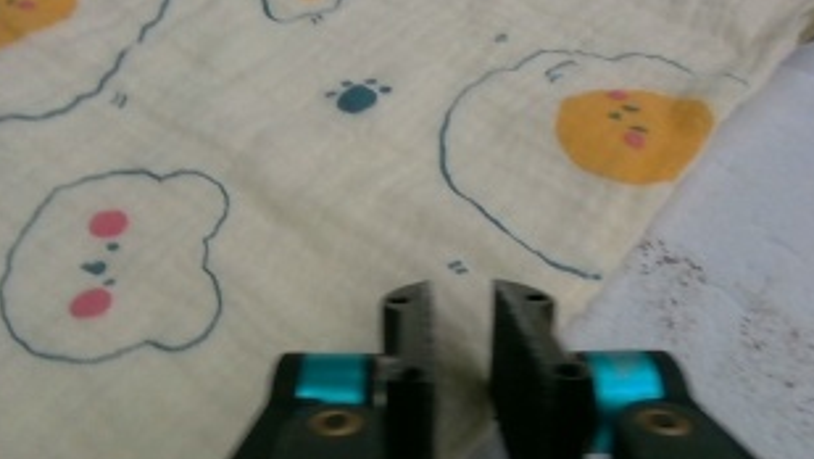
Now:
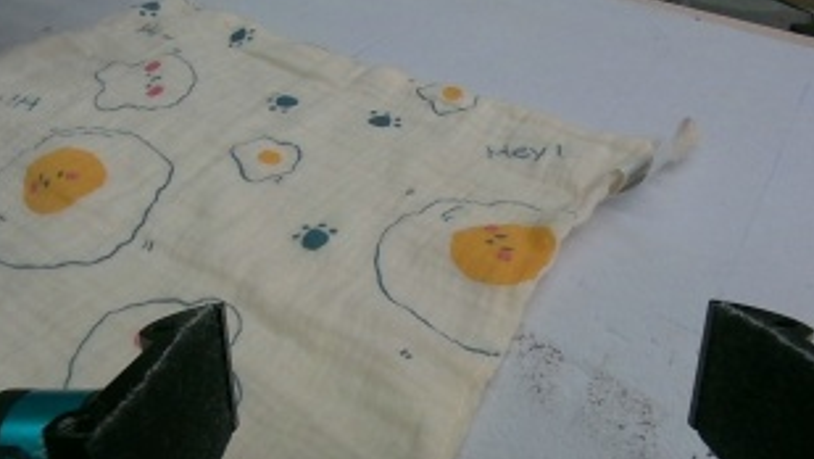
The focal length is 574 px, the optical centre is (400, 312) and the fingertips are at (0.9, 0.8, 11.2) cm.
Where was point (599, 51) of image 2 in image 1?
out of view
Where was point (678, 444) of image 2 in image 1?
out of view
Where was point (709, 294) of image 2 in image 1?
out of view
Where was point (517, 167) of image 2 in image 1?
[654, 3]
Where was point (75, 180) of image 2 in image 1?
[30, 9]
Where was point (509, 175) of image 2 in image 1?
[643, 15]
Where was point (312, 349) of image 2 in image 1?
[323, 249]
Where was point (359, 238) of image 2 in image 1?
[422, 102]
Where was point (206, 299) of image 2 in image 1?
[185, 172]
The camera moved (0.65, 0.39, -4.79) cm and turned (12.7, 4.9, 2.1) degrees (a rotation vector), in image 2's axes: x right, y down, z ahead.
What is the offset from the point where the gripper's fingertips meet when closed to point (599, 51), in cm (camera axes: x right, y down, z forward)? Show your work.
In image 1: out of view, so can't triangulate
Depth by eye ≈ 31.2 cm
Right of the camera = (x - centre x) · depth / focal length = (599 - 400) · 31.2 / 574 = 10.8 cm
Down from the camera = (y - centre y) · depth / focal length = (51 - 312) · 31.2 / 574 = -14.2 cm
Offset = (right, down, depth) - fingertips = (10.8, -14.2, 31.2) - (0.9, 0.8, 11.2) = (9.9, -15.0, 20.0) cm
Between the fingers? no
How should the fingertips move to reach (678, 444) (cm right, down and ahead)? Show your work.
In image 1: out of view, so can't triangulate
Depth by eye ≈ 15.2 cm
Right of the camera = (x - centre x) · depth / focal length = (678 - 400) · 15.2 / 574 = 7.4 cm
Down from the camera = (y - centre y) · depth / focal length = (444 - 312) · 15.2 / 574 = 3.5 cm
Offset = (right, down, depth) - fingertips = (7.4, 3.5, 15.2) - (0.9, 0.8, 11.2) = (6.5, 2.7, 4.0) cm
Between the fingers? no
